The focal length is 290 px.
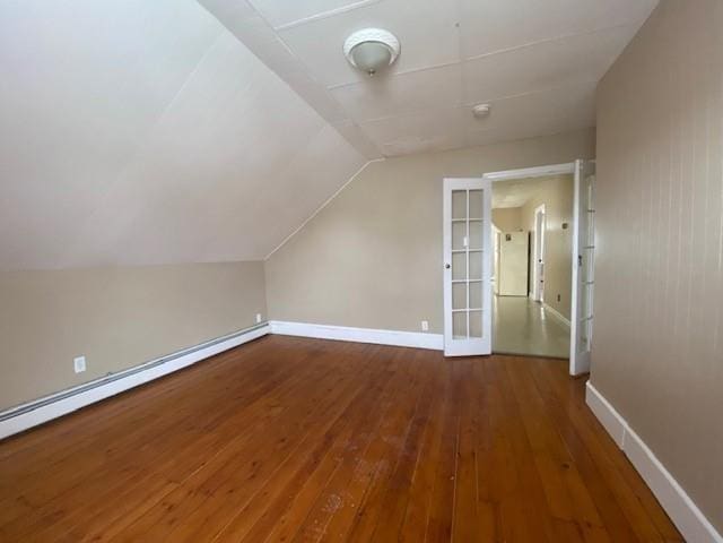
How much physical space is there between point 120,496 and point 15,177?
1.81 m

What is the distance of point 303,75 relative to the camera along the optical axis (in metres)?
2.04

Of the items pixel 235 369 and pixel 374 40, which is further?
pixel 235 369

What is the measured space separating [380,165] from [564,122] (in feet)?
6.52

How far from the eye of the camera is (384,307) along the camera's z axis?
3.91 metres

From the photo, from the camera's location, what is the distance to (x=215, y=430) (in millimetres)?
2135

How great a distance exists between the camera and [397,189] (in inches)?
148

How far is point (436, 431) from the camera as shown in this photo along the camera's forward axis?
206 cm

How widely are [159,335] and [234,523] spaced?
7.59 ft

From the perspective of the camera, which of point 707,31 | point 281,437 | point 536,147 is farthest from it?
point 536,147

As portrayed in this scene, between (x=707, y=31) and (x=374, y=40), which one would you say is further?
(x=374, y=40)

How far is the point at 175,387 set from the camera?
282cm

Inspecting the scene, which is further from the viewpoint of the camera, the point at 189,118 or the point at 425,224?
the point at 425,224

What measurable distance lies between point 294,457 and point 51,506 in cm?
122

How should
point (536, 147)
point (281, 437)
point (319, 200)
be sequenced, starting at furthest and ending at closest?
1. point (319, 200)
2. point (536, 147)
3. point (281, 437)

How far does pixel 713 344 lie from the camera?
1.17m

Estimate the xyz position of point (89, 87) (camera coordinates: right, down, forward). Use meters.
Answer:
(-1.37, -0.93, 1.48)

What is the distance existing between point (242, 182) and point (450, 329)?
275 cm

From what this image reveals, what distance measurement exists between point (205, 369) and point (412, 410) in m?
2.33

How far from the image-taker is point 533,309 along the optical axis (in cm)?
587

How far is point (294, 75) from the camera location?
2043 millimetres

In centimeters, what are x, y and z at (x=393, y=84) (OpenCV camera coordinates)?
(23, -136, 214)

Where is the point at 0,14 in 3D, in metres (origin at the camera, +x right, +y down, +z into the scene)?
(-1.40, -1.00, 1.14)
